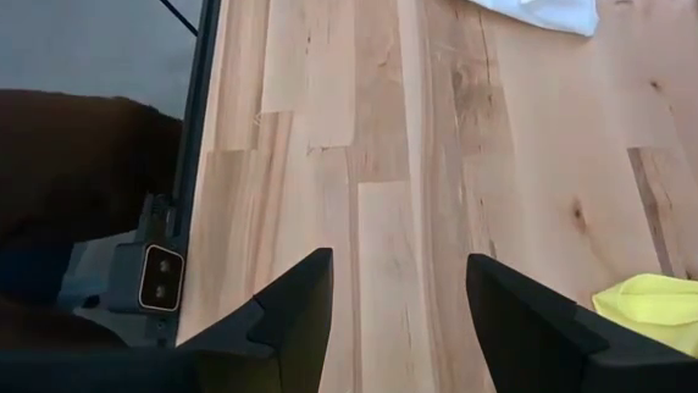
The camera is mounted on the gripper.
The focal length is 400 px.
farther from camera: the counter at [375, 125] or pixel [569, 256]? The counter at [375, 125]
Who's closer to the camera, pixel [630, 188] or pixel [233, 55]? Pixel [630, 188]
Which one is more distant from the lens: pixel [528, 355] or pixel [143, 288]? Pixel [143, 288]
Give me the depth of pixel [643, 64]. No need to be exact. 34 cm
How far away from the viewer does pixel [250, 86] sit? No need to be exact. 38 cm
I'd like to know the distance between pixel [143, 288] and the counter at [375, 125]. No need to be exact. 22 cm
